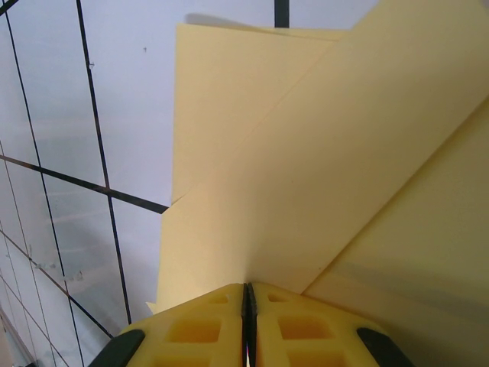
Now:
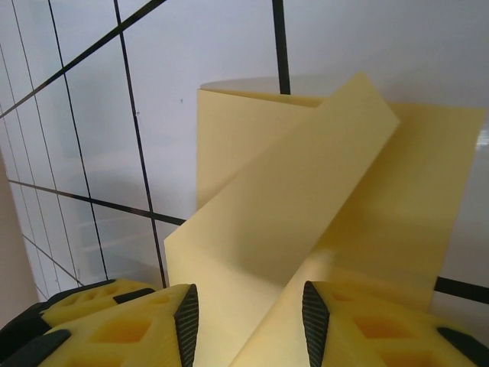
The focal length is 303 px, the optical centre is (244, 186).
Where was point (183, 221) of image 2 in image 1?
[146, 201]
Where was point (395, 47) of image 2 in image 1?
out of view
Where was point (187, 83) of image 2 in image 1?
[152, 26]
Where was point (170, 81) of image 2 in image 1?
[130, 23]
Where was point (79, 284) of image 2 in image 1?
[31, 262]
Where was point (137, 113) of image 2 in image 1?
[91, 65]
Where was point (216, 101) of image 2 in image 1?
[187, 50]
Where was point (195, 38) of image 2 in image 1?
out of view
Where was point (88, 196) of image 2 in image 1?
[38, 165]
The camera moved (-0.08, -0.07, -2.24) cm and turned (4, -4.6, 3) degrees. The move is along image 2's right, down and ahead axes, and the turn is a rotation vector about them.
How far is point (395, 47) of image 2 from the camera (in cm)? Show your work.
Same point in image 1: out of view, so can't triangulate
Depth ≈ 7.0 cm
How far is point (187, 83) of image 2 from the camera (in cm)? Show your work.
Same point in image 1: (152, 26)
Lens distortion: small
Corrected for the turn = (152, 26) rotated by (-4, 4.6, -3) degrees = (173, 59)
Disparity in y = 59 - 83 = -24 px
Pixels from centre = 59 - 186 = -127 px
Depth = (focal length * move down - pixels from centre * move ahead) / disparity = (303 * (-0.07) - (-127) * (-2.24)) / (-24) = (-21.21 - 284.48) / (-24) = -305.69 / (-24) = 12.7 cm
